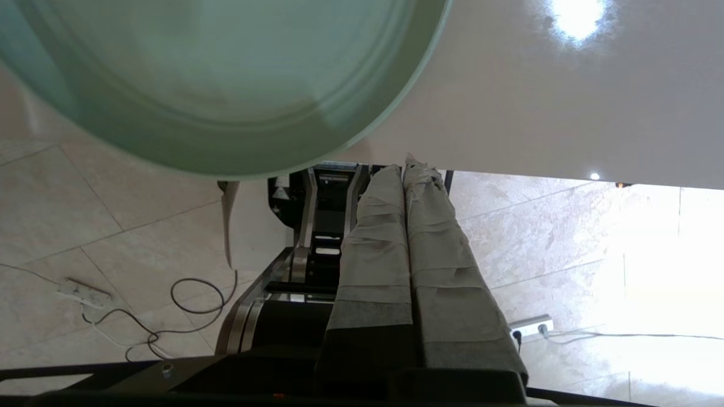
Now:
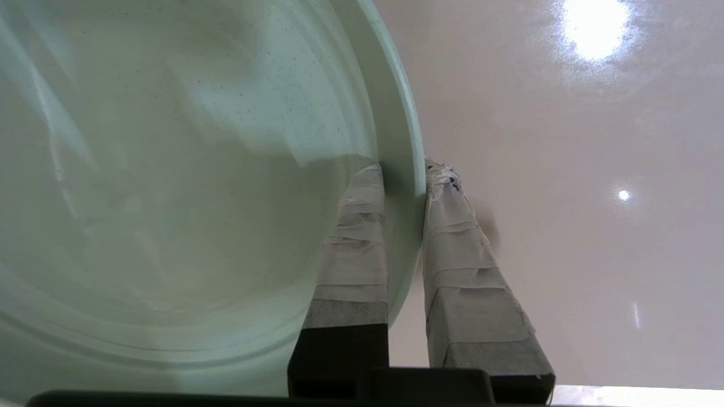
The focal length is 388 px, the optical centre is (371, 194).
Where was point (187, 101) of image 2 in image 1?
out of view
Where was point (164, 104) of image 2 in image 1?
out of view
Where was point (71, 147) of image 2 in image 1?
out of view
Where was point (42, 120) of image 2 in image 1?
out of view
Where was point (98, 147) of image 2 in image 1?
out of view
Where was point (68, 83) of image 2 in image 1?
out of view
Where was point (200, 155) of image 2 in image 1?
out of view
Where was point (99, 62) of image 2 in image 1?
out of view
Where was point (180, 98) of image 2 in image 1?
out of view
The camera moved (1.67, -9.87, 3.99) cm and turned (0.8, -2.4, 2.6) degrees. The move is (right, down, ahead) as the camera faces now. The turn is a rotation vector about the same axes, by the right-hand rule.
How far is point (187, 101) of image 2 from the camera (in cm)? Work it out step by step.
In image 1: out of view, so can't triangulate
Depth by eye ~ 17.5 cm
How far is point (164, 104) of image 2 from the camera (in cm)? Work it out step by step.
In image 1: out of view, so can't triangulate
Depth by eye ~ 17.5 cm
